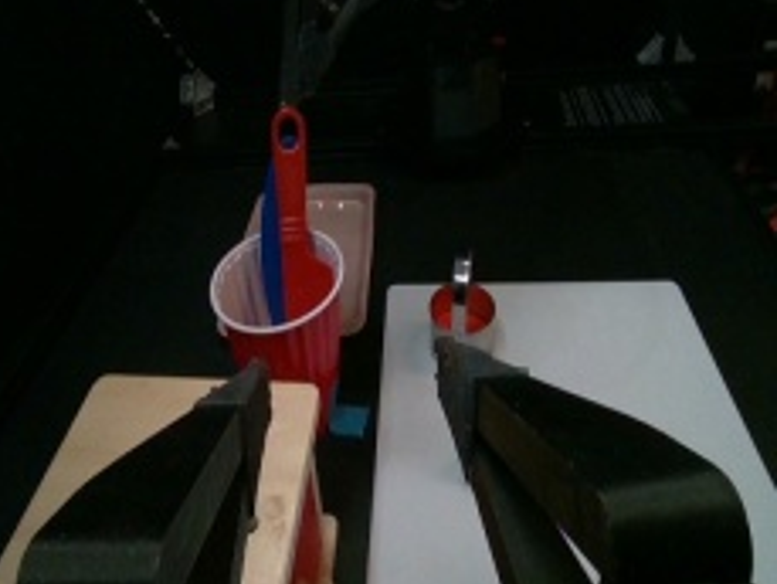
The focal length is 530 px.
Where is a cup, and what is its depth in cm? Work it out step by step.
Position in the image: (307, 348)
Edge pixels: (229, 332), (340, 332)
Apparent size = 340 − 229 = 111 px
Real size ≈ 7.9 cm
Distance from the camera = focal length × real size ÷ apparent size = 530 × 7.9 ÷ 111 = 37.7 cm
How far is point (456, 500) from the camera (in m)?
0.374
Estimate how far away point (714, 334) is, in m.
0.439
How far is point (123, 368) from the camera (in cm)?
50.7
